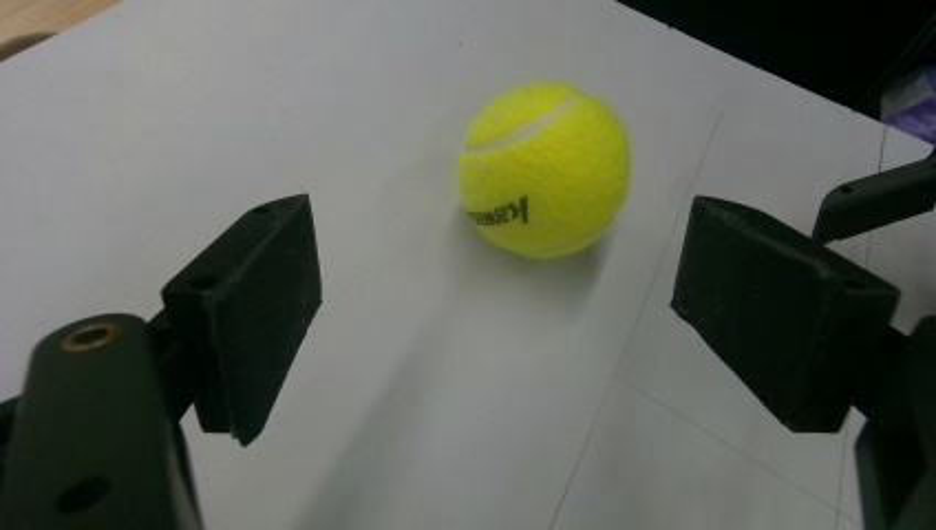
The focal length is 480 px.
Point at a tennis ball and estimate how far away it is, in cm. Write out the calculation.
Position in the image: (544, 160)
Edges: (543, 82), (543, 257)
Span in the image = 257 − 82 = 175 px
Real span ≈ 6.2 cm
Depth = focal length × real span / span in the image = 480 × 6.2 / 175 = 17.0 cm
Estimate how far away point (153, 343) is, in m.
0.07
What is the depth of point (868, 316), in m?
0.07
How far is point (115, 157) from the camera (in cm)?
20.0
